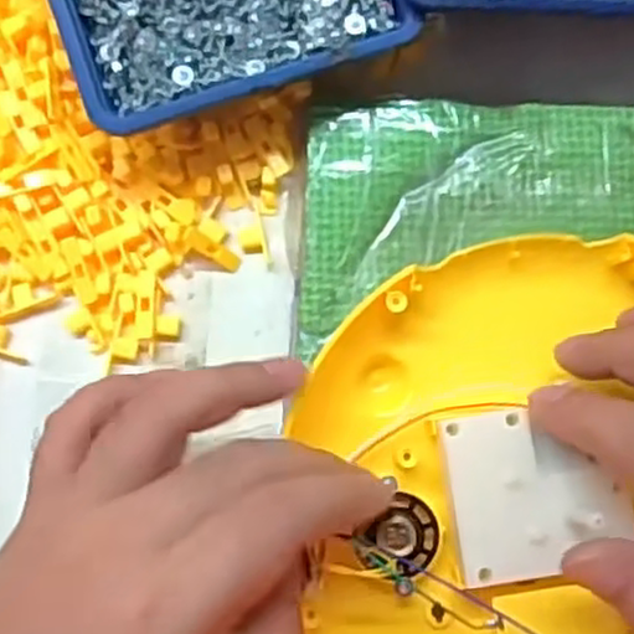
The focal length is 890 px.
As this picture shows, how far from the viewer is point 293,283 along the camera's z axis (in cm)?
33.8

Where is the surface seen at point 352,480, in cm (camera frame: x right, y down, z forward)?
(1.1, 4.8, 26.4)

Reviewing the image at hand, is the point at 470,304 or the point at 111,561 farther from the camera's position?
the point at 470,304

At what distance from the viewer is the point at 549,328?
312mm

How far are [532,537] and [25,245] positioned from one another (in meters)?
0.209

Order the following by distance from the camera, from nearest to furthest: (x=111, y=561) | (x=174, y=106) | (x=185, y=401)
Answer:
(x=111, y=561), (x=185, y=401), (x=174, y=106)

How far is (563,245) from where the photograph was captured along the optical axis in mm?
300

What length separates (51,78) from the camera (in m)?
0.330

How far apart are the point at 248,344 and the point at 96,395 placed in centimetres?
7.7

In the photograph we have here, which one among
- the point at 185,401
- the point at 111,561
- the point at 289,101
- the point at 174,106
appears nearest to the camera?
the point at 111,561

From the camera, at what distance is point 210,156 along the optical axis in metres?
0.338

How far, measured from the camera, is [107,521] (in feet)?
0.809

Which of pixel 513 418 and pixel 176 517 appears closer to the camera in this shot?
pixel 176 517

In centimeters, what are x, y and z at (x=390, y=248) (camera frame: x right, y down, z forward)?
(2.7, -2.5, 32.5)

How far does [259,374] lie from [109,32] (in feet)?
0.429

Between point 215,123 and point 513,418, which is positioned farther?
point 215,123

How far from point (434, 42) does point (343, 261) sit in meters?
0.101

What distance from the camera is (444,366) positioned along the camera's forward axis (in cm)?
31.8

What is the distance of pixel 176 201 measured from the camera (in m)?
0.336

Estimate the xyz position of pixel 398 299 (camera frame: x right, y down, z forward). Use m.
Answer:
(0.027, -0.006, 0.294)

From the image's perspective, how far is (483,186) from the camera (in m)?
0.326

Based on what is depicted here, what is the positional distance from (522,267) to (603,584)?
0.368 ft

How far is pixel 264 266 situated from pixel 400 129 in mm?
72
